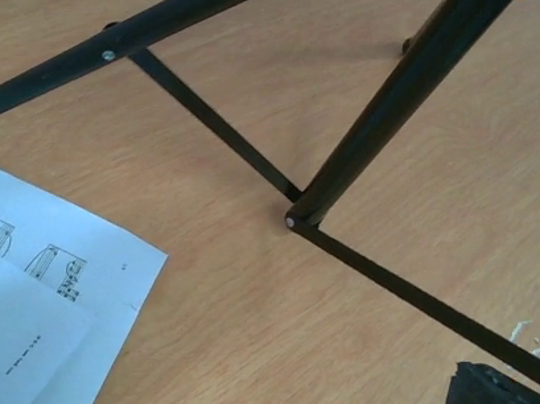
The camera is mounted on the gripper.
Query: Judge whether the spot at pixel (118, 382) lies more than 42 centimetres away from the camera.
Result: Nope.
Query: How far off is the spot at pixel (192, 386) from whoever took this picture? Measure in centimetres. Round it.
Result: About 27 centimetres.
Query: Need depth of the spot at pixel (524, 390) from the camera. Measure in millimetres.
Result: About 83 millimetres.
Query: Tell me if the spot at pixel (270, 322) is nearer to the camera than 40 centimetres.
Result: Yep.
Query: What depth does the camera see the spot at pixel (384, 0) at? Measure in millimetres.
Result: About 511 millimetres.
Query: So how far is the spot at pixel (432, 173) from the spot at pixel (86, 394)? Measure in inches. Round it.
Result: About 12 inches.
